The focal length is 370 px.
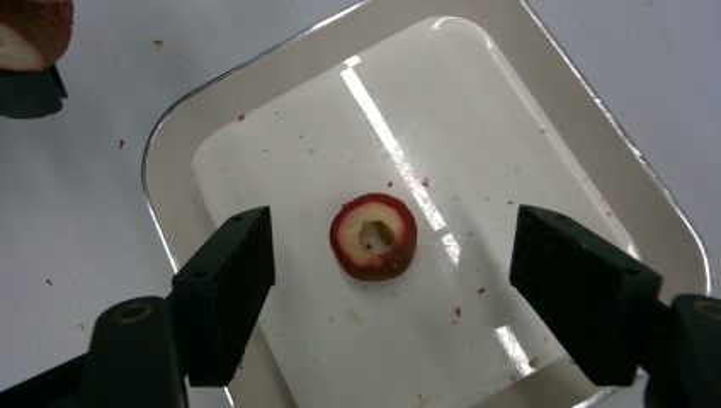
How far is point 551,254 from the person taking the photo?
0.261ft

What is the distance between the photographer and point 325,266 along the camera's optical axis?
0.134 m

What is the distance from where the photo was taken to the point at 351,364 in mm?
128

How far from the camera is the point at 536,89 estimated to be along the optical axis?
0.137 metres

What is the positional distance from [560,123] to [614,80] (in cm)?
3.1

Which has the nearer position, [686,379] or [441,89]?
[686,379]

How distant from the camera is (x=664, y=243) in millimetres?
117

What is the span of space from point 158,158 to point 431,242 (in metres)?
0.104

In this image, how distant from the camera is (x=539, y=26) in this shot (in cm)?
12.6

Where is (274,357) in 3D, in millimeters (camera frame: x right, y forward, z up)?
(-30, 131, -55)

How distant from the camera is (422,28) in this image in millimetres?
149

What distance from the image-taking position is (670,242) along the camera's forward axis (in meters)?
0.116

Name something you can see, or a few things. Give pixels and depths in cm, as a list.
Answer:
- white tray [596,136]: 12.4 cm

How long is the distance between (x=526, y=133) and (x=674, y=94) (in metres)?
0.058

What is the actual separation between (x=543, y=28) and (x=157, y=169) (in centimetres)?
14.5

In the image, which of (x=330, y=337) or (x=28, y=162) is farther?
(x=28, y=162)

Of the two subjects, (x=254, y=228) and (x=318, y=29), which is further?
(x=318, y=29)

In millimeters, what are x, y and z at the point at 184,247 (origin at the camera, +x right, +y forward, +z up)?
(-62, 130, -15)
